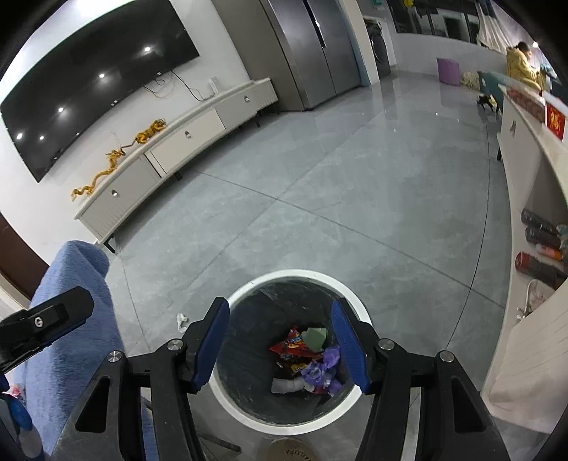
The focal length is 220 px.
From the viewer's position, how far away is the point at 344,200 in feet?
2.587

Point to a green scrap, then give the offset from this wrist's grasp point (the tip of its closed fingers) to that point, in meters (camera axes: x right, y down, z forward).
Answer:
[314,335], offset (0.073, 0.156, 0.314)

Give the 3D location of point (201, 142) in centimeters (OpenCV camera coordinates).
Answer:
(-57.1, -76.2, 137.6)

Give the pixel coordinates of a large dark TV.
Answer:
[96, 78]

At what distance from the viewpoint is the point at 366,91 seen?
163.3 cm

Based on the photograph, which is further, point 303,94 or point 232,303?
point 303,94

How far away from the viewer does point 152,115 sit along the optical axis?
1229 mm

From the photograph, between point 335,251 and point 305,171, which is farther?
point 305,171

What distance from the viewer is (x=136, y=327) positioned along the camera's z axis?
0.735 m

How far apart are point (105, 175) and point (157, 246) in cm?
75.7

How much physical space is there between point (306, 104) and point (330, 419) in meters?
1.915

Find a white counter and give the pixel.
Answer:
(533, 149)

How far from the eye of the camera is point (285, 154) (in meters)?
1.170

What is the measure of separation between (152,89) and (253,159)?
3.454ft

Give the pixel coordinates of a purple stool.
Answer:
[448, 71]

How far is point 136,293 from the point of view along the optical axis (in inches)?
34.09

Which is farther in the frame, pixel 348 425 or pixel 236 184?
pixel 236 184

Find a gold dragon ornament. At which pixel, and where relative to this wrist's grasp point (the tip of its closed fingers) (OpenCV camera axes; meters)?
[114, 158], offset (-1.164, -0.657, 0.976)

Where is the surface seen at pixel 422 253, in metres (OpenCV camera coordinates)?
(0.421, 0.019, 0.550)

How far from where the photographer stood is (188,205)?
3.882 ft

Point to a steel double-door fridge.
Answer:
[312, 50]

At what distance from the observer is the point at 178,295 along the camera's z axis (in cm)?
76.6

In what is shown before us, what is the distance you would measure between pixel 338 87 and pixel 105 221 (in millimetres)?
2210
